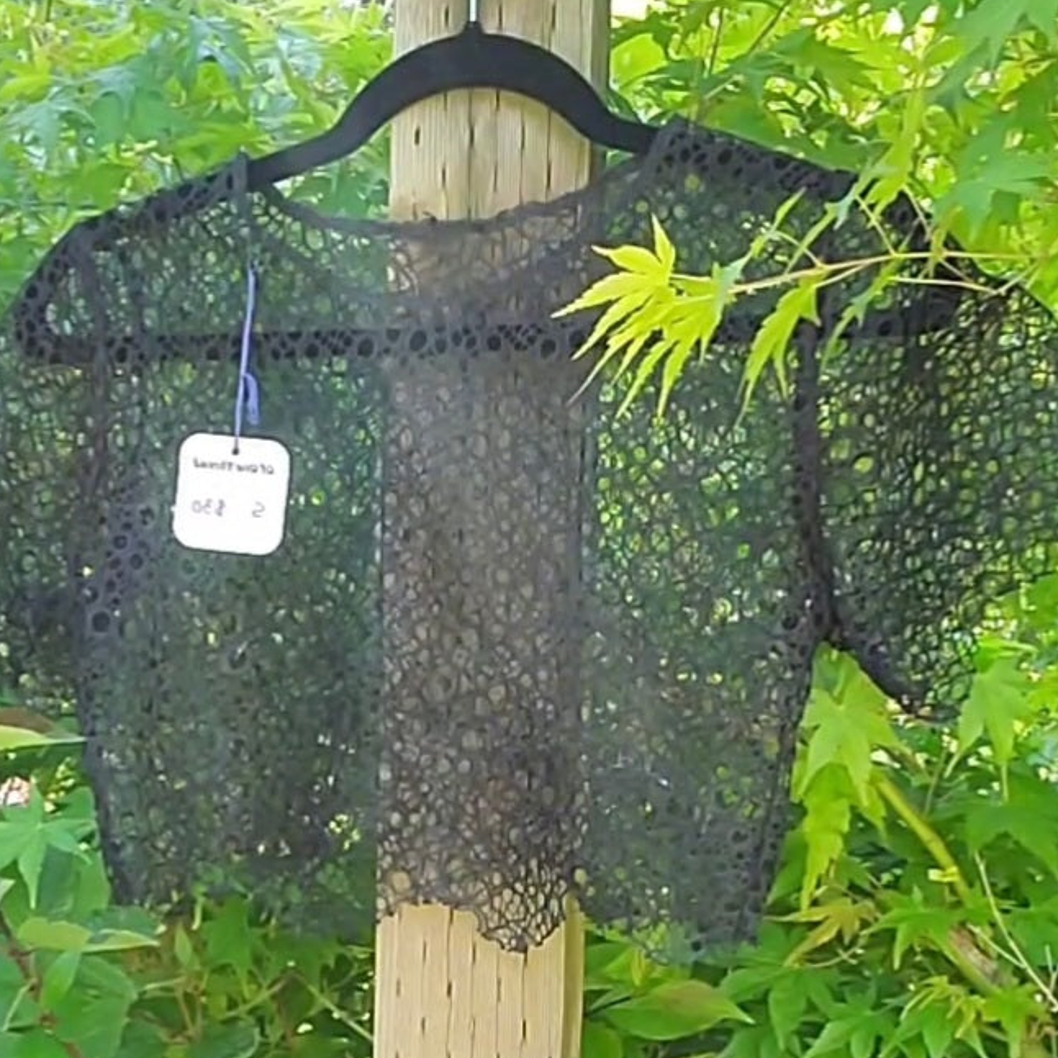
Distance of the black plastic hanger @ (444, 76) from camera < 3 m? Yep.
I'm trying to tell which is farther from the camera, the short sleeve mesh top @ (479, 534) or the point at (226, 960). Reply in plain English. Out of the short sleeve mesh top @ (479, 534) and the point at (226, 960), the one further from the camera is the point at (226, 960).
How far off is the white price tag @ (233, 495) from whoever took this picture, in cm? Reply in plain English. Measured from the camera, the white price tag @ (233, 495) is 136.8 cm away.
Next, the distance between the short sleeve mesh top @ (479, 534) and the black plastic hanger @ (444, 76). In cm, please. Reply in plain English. The short sleeve mesh top @ (479, 534) and the black plastic hanger @ (444, 76) are 21.4 cm apart.
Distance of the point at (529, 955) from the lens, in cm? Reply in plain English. Looking through the camera, the point at (529, 955) is about 141.4 cm away.
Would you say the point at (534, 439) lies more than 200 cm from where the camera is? Nope.
